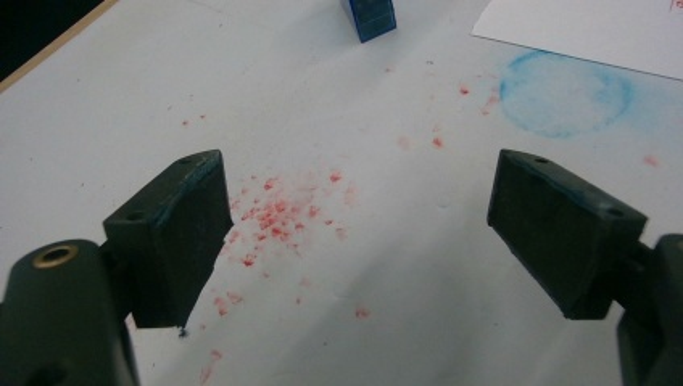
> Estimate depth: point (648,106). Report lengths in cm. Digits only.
12.6
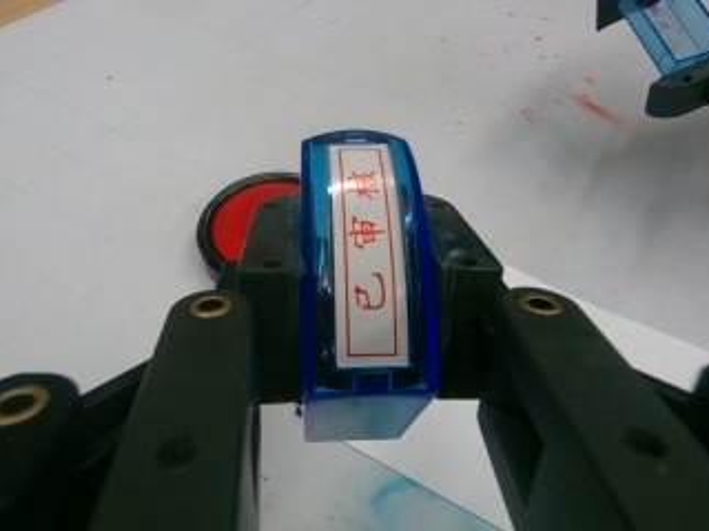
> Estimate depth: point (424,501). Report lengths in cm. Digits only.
15.6
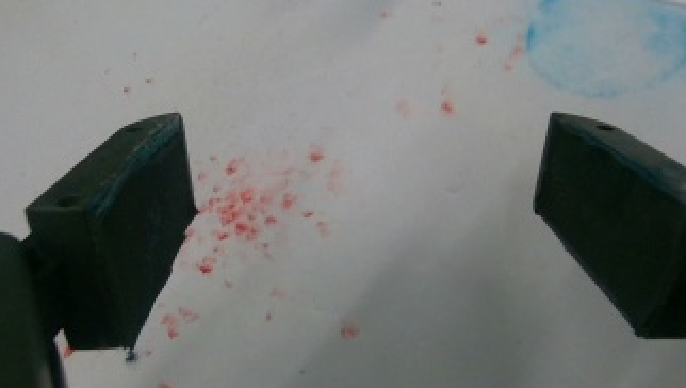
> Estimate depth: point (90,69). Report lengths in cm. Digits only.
22.6
